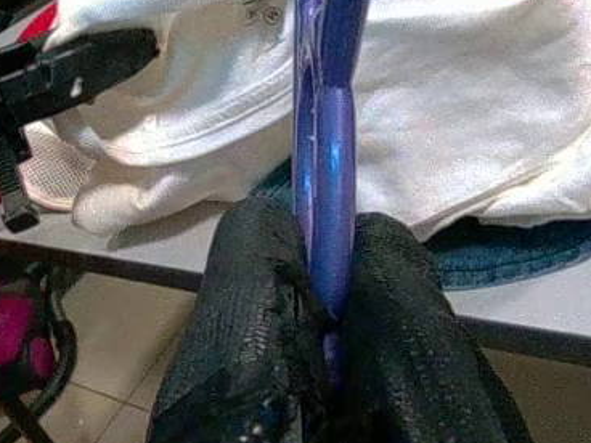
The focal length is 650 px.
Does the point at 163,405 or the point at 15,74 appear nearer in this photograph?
the point at 163,405

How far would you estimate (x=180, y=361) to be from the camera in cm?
6.4

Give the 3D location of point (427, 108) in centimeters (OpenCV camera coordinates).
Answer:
(4.8, -4.1, 23.3)

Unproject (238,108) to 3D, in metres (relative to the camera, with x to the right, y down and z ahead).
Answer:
(-0.026, -0.051, 0.286)

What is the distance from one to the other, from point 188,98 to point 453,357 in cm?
24.8

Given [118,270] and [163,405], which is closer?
[163,405]

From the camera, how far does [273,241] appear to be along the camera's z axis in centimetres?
7.6

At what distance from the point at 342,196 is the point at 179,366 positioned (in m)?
0.030

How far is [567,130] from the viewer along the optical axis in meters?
0.226

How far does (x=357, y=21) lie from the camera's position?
7.4cm

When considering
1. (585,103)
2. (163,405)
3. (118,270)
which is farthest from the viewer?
(118,270)

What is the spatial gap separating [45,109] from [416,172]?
0.528 ft

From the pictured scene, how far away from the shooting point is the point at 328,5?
0.246 feet

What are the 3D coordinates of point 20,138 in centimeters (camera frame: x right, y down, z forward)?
(-12.7, -3.8, 28.6)

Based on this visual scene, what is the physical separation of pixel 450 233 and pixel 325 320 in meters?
0.217

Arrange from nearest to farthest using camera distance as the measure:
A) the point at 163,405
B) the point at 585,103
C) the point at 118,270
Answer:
the point at 163,405 < the point at 585,103 < the point at 118,270

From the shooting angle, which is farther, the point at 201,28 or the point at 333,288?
the point at 201,28

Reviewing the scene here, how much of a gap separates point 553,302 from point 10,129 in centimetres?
23.7

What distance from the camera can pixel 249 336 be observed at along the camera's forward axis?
2.46 inches

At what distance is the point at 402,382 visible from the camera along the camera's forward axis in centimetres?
6.2

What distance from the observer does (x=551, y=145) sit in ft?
0.749

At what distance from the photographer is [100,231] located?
0.365 metres

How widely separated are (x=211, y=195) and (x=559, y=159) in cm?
17.8
